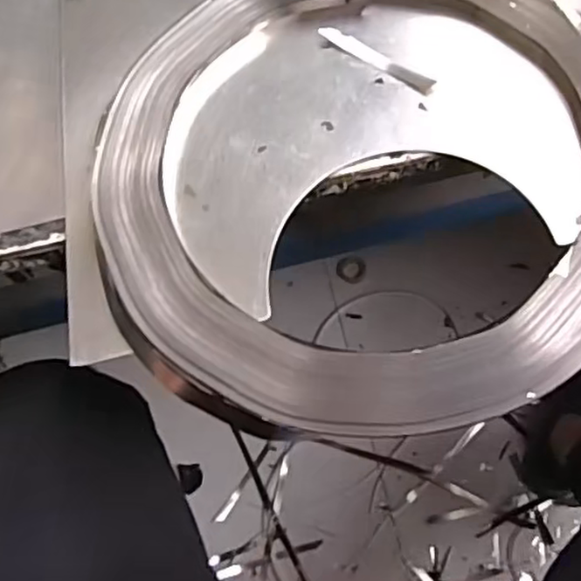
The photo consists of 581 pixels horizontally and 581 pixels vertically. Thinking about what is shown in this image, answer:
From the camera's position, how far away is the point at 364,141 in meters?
0.379

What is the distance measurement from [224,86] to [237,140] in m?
0.041

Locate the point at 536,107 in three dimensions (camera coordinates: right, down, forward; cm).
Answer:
(15.0, -11.2, 37.3)

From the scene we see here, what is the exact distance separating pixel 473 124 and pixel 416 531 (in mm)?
767

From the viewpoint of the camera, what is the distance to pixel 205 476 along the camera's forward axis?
3.527 feet

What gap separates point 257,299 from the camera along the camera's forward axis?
0.349 metres

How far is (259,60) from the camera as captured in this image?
40.7 centimetres

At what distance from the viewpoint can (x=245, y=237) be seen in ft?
1.193

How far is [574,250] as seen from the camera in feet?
1.066

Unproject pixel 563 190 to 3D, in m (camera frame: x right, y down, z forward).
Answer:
(0.154, -0.057, 0.349)

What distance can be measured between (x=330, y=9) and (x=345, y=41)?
0.028 meters

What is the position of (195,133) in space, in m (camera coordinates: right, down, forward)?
(-0.056, -0.098, 0.395)

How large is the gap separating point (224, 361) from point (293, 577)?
77.7 cm

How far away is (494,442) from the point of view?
3.323 feet

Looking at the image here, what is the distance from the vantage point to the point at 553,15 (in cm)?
37.9

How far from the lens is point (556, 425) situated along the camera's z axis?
3.191 ft
